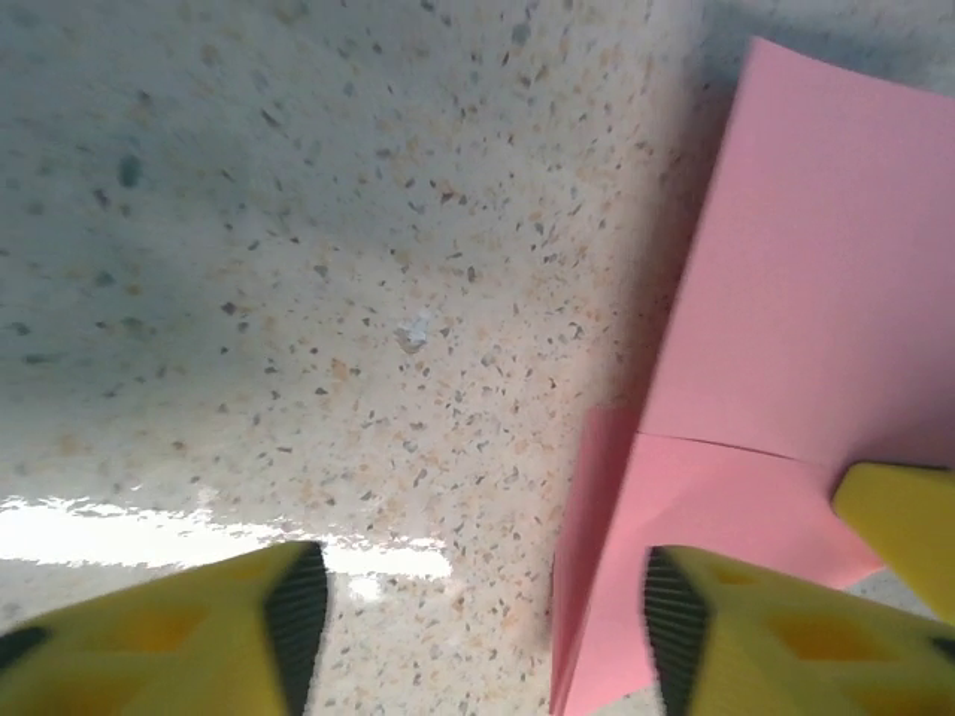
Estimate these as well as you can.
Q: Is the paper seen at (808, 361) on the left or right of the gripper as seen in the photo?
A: right
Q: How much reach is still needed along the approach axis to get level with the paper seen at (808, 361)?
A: 6.9 cm
